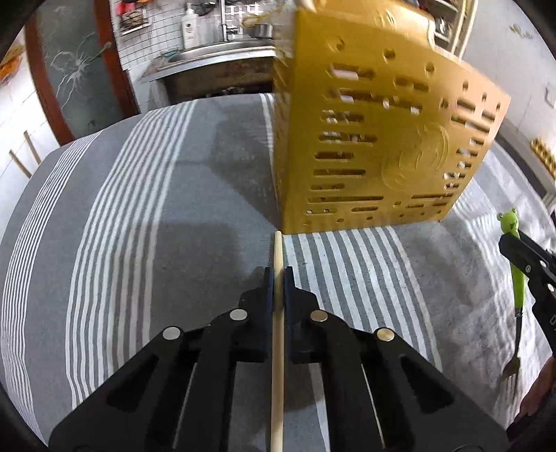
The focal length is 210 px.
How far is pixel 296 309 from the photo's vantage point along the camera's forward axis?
0.253ft

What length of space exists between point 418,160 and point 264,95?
0.808 feet

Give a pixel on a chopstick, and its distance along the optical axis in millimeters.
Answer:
[278,348], 89 millimeters

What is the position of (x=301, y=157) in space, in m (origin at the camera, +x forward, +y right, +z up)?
(0.093, 0.011, 0.029)

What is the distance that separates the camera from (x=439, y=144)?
0.09m

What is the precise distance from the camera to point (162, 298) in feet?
0.38

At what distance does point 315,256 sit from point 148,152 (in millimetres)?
202

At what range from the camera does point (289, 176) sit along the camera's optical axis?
4.01 inches

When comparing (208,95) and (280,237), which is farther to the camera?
(208,95)

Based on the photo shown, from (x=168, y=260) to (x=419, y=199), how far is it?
182 millimetres

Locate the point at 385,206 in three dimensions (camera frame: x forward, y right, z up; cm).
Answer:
(13.2, 7.3, 1.0)

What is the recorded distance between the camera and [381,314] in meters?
0.11

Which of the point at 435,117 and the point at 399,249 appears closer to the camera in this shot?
the point at 435,117

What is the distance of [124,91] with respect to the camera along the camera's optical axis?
32.28 inches

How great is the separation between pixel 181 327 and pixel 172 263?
44mm

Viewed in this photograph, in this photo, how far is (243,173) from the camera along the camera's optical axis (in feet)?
0.59

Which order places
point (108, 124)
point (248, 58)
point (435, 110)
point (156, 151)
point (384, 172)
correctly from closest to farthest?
point (435, 110) < point (384, 172) < point (156, 151) < point (248, 58) < point (108, 124)

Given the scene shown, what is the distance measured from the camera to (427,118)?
0.07 m
